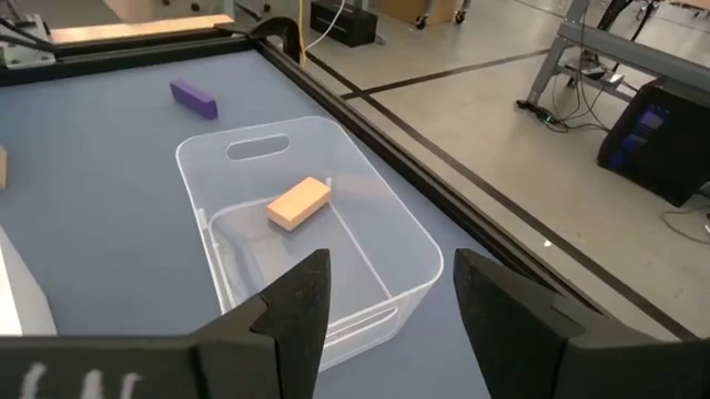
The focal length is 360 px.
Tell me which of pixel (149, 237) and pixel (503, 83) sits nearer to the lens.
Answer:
Pixel (149, 237)
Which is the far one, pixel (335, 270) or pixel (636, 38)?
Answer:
Pixel (636, 38)
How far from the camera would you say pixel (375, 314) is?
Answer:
Roughly 0.20m
